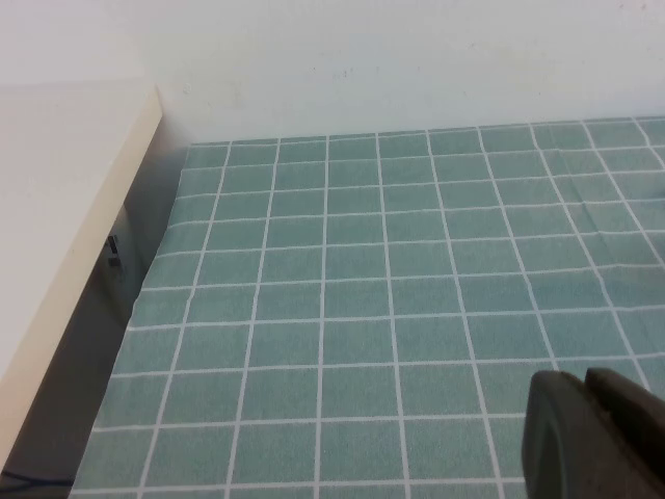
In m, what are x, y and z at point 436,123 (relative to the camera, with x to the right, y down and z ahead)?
(0.099, -0.128, 0.611)

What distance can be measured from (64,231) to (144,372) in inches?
4.28

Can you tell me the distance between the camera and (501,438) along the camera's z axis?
0.349 meters

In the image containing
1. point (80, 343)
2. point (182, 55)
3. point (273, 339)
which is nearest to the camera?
point (273, 339)

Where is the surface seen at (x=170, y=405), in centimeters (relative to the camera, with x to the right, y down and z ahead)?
(-9.8, 9.0, 38.0)

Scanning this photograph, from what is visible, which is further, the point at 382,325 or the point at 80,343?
the point at 80,343

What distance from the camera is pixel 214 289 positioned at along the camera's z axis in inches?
17.92

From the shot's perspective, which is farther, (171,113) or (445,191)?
(171,113)

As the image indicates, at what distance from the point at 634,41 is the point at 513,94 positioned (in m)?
0.109

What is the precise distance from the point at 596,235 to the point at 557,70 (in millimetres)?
186

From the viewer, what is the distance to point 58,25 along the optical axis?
1.800ft

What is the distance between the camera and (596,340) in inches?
15.58

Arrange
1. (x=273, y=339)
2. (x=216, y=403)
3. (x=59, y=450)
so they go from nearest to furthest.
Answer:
(x=216, y=403) → (x=273, y=339) → (x=59, y=450)

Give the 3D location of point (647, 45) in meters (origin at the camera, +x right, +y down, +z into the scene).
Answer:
(0.277, -0.186, 0.563)

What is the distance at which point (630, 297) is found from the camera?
421 millimetres

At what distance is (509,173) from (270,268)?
0.226m

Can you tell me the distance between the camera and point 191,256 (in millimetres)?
485

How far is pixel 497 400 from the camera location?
14.46 inches

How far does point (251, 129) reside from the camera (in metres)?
0.615

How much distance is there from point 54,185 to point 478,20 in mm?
370

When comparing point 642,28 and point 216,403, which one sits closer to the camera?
point 216,403

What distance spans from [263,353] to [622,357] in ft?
0.724

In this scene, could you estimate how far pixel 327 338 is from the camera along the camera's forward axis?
41.2 centimetres
